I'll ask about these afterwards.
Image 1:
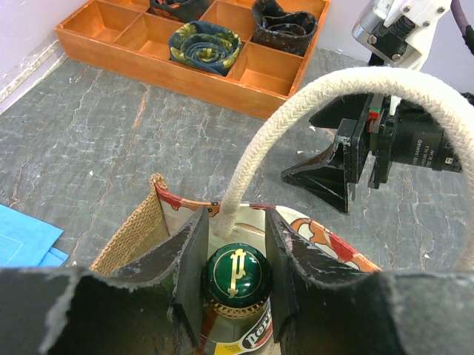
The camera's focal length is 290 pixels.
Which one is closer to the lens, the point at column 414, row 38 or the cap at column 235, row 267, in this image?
The cap at column 235, row 267
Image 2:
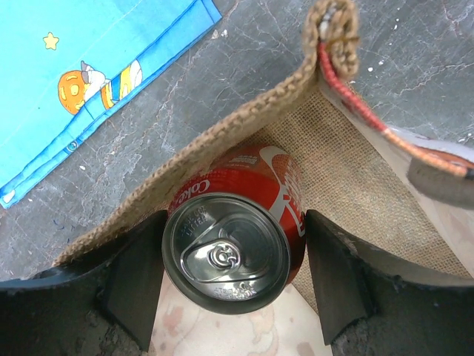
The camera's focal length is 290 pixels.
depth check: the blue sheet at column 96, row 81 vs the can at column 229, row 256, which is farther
The blue sheet
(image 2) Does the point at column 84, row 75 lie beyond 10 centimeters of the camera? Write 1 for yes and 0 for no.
1
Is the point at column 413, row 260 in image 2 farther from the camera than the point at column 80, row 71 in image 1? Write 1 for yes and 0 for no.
0
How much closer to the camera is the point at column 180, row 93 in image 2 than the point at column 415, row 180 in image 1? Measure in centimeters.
14.3 centimeters
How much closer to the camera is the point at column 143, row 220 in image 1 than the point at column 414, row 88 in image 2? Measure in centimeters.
2.6 centimeters
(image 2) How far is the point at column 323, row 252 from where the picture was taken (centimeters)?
11.6 centimeters
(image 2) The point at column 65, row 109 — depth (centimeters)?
23.2 centimeters
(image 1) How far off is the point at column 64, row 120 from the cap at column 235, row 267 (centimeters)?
36.6 centimeters
